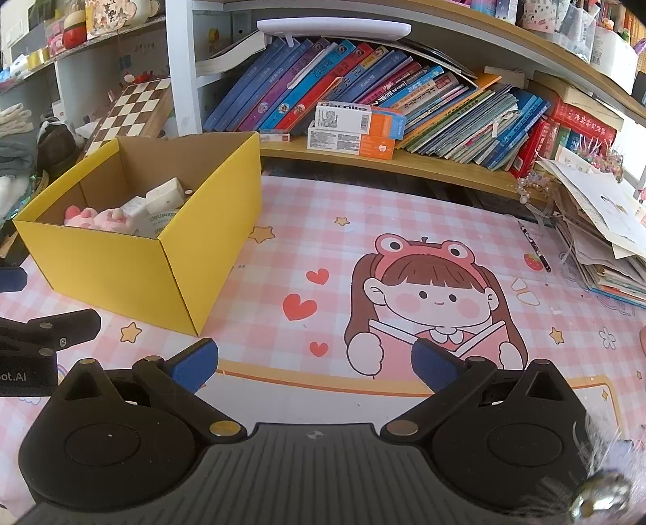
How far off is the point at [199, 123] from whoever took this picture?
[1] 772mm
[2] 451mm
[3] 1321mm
2
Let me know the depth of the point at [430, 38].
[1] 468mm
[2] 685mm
1
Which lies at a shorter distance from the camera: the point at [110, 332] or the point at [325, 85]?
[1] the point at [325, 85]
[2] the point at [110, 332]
2
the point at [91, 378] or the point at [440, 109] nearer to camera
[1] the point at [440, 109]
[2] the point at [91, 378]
2
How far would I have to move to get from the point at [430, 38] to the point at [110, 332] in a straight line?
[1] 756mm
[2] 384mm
1
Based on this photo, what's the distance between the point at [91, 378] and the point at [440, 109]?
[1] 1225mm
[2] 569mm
2
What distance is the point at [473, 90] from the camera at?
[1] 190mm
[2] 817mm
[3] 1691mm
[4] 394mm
4
